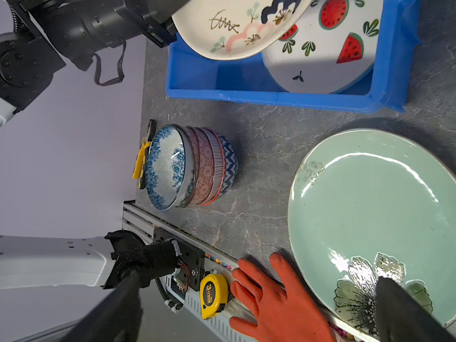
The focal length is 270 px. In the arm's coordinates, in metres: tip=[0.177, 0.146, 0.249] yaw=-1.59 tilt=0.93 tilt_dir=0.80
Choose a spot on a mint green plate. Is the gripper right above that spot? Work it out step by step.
Mint green plate: at (381, 213)
Spot straight below the gripper: (427, 214)
Offset right in the picture ≈ -0.044 m
Offset up in the picture ≈ -0.003 m
Picture right, in the arm's axes = (cos(yaw), sin(yaw)) = (cos(-1.59), sin(-1.59)) = (-0.019, -1.000)
Picture up, in the arm's axes = (-sin(yaw), cos(yaw)) = (1.000, -0.019)
Move = offset right × picture right + offset up × picture up = -0.044 × (-0.019, -1.000) + (-0.003) × (1.000, -0.019) = (-0.002, 0.044) m
Goal = tip + move = (0.177, 0.146) + (-0.002, 0.044) = (0.175, 0.190) m
Distance to move = √((-0.002)² + 0.044²) = 0.044 m
Lined up (within 0.02 m)? 0.044 ≥ 0.02, so no
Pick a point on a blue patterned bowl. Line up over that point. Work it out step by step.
Blue patterned bowl: at (165, 165)
Spot straight below the gripper: (427, 214)
Offset right in the picture ≈ -0.352 m
Offset up in the picture ≈ 0.048 m
Picture right, in the arm's axes = (cos(yaw), sin(yaw)) = (cos(-1.59), sin(-1.59)) = (-0.019, -1.000)
Picture up, in the arm's axes = (-sin(yaw), cos(yaw)) = (1.000, -0.019)
Move = offset right × picture right + offset up × picture up = -0.352 × (-0.019, -1.000) + 0.048 × (1.000, -0.019) = (0.055, 0.351) m
Goal = tip + move = (0.177, 0.146) + (0.055, 0.351) = (0.232, 0.497) m
Distance to move = √(0.055² + 0.351²) = 0.355 m
Lined up already (within 0.02 m)? 0.355 ≥ 0.02, so no
